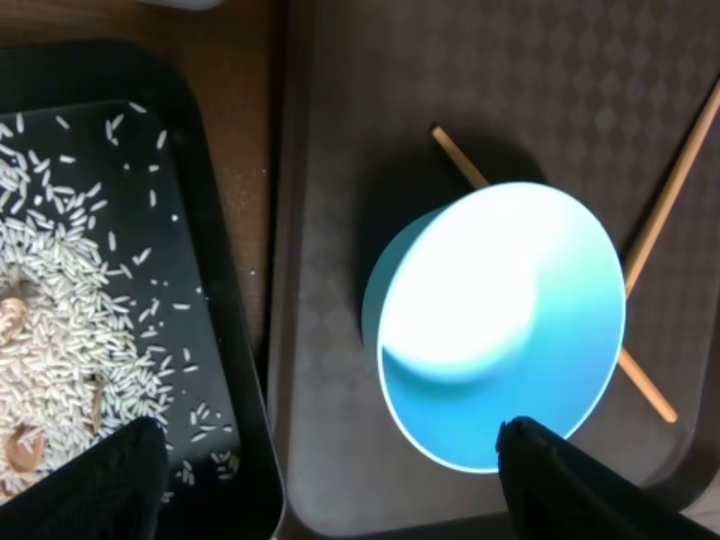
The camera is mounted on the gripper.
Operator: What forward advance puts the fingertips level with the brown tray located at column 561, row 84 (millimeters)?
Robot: 189 millimeters.
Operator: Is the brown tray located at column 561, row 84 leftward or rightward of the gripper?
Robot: Right.
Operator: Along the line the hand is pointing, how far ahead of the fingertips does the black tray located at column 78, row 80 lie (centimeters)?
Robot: 10 centimeters.
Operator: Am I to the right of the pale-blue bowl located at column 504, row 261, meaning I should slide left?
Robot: No.
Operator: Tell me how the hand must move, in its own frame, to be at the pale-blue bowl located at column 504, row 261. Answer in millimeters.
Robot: Right by 84 millimeters, then down by 27 millimeters, then forward by 141 millimeters.
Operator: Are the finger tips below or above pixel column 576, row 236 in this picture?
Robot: Below.
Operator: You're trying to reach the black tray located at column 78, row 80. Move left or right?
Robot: Left.
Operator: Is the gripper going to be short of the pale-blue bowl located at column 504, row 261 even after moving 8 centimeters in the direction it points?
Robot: Yes.
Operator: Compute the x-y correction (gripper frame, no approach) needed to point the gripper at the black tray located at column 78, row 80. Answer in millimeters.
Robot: Left by 84 millimeters, then up by 58 millimeters.
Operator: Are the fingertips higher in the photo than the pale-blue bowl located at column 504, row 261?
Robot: No.
